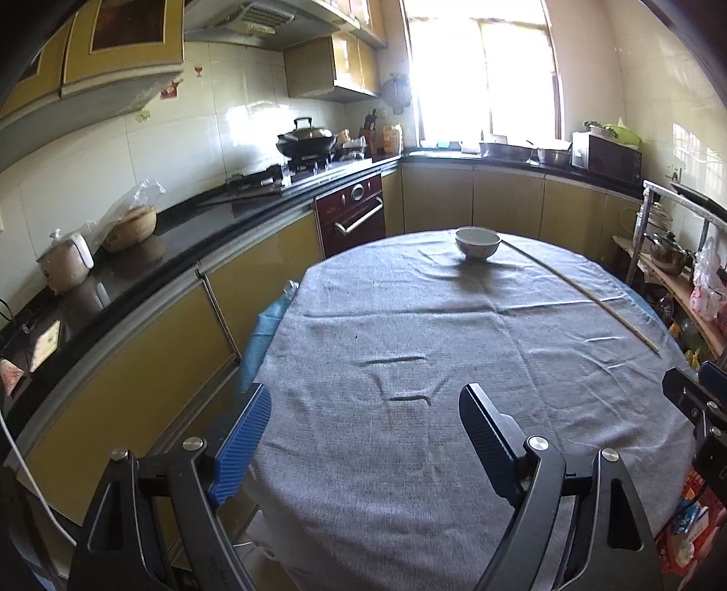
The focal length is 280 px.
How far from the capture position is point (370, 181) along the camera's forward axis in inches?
43.46

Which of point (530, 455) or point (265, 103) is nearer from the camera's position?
point (530, 455)

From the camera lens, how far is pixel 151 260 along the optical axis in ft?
1.369

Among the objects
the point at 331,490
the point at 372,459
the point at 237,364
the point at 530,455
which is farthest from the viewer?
the point at 237,364

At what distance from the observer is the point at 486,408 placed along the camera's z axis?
91 millimetres

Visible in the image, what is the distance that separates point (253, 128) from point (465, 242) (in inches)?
47.24

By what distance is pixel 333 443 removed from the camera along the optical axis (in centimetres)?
29.1

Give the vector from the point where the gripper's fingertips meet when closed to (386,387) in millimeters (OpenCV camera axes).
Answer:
(32, 63, 222)

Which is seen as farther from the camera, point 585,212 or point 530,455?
point 585,212

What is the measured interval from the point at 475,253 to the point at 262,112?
1.304m

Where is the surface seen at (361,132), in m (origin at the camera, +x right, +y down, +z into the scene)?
(-0.003, -1.357, 1.796)

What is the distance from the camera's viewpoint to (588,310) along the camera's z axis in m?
0.422

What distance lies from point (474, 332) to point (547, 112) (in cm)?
217.3

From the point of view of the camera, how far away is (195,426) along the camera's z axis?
18.36 inches

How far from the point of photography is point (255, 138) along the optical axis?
1.129 m

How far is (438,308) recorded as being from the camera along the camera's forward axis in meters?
0.480

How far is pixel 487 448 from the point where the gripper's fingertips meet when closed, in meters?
0.067

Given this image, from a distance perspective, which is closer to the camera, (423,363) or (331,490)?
(331,490)

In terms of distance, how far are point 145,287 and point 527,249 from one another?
0.872m

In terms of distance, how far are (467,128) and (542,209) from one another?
945 mm

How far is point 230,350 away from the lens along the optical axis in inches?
21.86

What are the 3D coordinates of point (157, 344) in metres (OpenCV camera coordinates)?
(-0.352, 0.057, 0.385)

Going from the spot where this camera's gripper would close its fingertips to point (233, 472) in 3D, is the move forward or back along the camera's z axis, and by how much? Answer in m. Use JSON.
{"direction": "back", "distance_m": 0.058}

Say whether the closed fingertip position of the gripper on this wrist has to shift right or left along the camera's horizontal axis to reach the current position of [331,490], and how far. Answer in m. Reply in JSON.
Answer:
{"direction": "left", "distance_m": 0.032}

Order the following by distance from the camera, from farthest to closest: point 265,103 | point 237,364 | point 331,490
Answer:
point 265,103, point 237,364, point 331,490

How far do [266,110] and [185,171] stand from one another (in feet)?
2.045

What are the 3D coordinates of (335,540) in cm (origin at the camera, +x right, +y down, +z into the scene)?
(-2.5, 21.4, 19.5)
